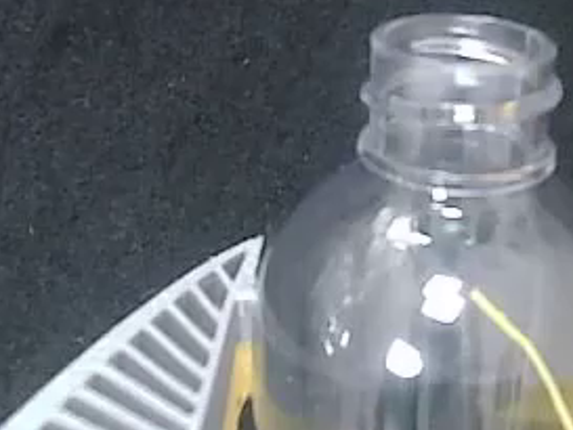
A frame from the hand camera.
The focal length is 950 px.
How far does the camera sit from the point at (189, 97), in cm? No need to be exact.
17 centimetres
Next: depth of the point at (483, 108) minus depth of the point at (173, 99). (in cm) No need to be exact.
-6 centimetres
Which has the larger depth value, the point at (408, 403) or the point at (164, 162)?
the point at (164, 162)
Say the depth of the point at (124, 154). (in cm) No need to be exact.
17 centimetres
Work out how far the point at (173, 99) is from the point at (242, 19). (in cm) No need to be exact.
2 centimetres
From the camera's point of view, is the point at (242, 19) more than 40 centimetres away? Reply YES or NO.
NO
